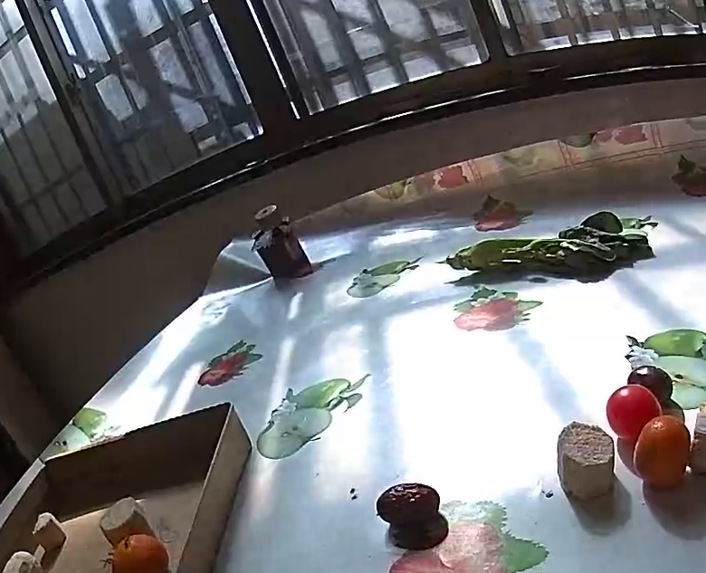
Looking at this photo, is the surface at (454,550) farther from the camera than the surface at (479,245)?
no
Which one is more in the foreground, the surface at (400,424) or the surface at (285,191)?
surface at (400,424)
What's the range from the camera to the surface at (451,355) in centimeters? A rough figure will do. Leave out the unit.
40
